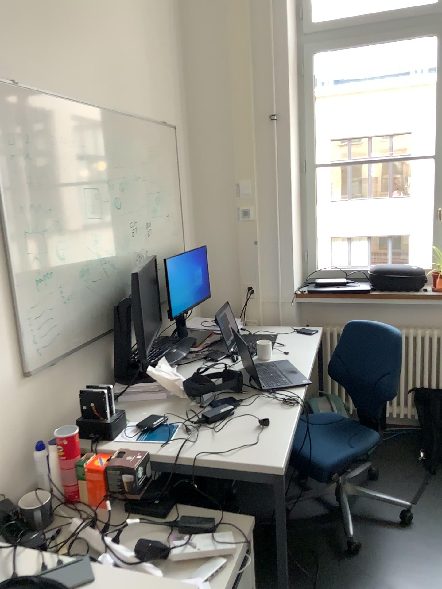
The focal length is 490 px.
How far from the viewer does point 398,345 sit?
2.44 m

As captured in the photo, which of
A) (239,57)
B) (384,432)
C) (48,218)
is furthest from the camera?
(384,432)

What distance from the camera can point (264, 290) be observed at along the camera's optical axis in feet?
10.4

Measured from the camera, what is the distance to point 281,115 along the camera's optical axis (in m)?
3.02

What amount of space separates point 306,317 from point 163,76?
69.5 inches

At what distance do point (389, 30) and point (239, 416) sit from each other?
8.35 feet

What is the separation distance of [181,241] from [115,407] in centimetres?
139

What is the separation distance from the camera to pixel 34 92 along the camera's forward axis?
177cm

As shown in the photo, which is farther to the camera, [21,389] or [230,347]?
[230,347]

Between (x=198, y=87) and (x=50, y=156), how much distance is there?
5.21 ft

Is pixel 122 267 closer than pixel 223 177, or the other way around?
pixel 122 267

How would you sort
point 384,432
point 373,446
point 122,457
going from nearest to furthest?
point 122,457 < point 373,446 < point 384,432

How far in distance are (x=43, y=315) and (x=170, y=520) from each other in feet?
2.79

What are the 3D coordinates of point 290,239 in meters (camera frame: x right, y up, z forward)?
(0.45, 0.31, 3.13)

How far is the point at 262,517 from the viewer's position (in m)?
2.47

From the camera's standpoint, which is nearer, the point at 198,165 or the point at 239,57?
the point at 239,57

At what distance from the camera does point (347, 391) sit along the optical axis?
8.53 feet

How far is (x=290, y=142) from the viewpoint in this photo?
10.2 ft

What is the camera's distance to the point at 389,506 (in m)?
2.37

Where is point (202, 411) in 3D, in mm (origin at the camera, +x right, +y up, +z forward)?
(-69, -490, 1933)

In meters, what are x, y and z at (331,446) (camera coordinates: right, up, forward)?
(0.52, -0.74, 2.28)

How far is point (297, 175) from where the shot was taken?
3.21 meters

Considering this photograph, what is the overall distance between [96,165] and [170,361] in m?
0.99
